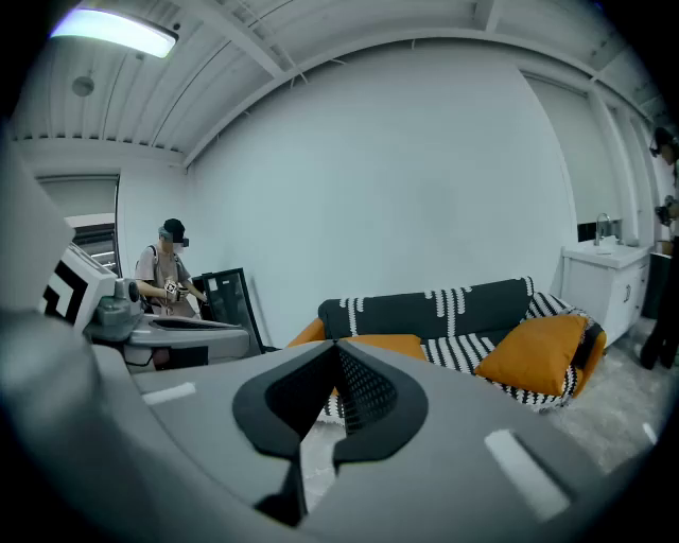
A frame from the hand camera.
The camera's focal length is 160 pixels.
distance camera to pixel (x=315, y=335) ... 1035 millimeters
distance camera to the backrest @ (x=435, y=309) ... 918 millimeters
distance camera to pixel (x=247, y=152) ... 1376 millimeters
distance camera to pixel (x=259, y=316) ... 1632 millimeters
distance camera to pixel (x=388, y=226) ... 1039 millimeters
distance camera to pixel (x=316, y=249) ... 1253 millimeters
